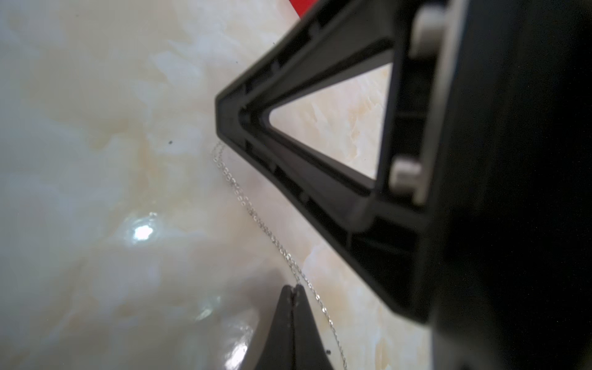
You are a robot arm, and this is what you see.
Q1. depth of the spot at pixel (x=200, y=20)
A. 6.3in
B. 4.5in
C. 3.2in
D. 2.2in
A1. B.

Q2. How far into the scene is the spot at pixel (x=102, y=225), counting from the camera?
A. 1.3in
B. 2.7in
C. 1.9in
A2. B.

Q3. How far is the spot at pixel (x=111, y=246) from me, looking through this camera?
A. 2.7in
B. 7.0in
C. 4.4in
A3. A.

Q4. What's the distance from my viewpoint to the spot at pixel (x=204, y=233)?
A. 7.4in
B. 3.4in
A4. B.

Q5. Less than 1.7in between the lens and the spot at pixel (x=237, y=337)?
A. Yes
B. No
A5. B.

